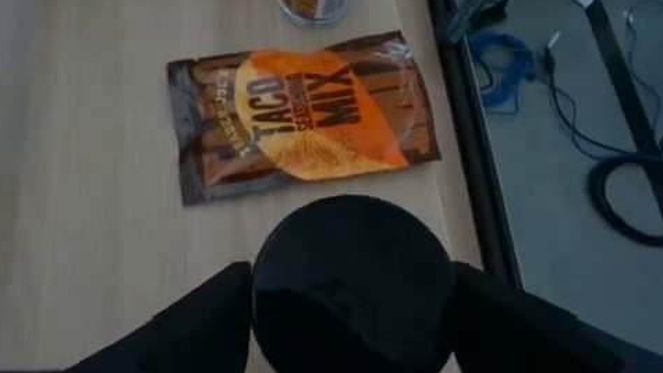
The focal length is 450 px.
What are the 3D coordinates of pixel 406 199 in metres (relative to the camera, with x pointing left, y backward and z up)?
(-0.036, -0.222, -0.007)

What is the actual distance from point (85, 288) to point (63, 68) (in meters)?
0.114

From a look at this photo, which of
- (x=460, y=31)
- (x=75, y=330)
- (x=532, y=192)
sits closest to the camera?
(x=75, y=330)

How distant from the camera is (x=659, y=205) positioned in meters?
1.331

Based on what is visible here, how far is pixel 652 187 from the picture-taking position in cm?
134.9

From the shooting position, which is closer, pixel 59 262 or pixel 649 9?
pixel 59 262

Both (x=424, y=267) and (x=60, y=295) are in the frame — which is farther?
(x=60, y=295)

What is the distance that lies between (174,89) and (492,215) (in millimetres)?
266

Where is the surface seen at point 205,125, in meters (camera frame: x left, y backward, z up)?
(0.061, -0.217, 0.029)

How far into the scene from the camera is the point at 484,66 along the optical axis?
1417 millimetres

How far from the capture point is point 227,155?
0.211m

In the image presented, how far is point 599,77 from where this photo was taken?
4.826ft

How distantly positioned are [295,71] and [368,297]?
6.27 inches

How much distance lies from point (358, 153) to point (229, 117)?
6.4 centimetres

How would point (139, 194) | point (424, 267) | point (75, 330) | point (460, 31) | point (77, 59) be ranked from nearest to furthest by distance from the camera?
1. point (424, 267)
2. point (75, 330)
3. point (139, 194)
4. point (77, 59)
5. point (460, 31)

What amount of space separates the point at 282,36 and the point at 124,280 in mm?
147

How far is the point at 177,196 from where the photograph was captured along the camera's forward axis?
0.684 feet

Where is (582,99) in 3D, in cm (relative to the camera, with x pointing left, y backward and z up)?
(-76.3, -143.1, 26.4)

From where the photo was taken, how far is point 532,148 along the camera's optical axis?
53.04 inches

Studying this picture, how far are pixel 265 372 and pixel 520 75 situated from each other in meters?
1.428

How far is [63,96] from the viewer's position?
0.719 feet

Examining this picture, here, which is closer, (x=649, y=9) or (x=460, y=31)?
(x=460, y=31)

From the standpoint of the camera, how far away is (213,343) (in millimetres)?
71
